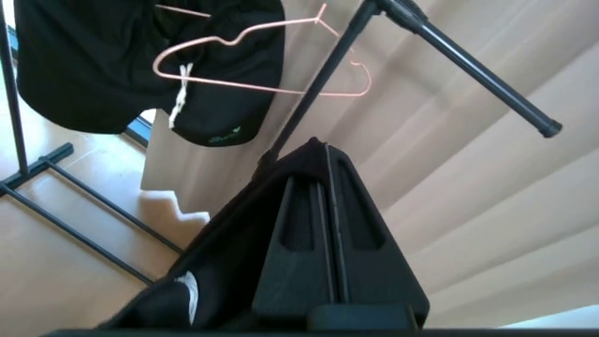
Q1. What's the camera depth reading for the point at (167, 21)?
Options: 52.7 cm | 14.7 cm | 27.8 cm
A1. 52.7 cm

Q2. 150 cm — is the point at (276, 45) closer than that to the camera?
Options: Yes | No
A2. Yes

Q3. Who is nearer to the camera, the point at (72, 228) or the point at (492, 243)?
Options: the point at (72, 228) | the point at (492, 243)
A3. the point at (492, 243)

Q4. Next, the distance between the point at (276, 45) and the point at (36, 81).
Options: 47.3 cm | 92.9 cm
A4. 47.3 cm

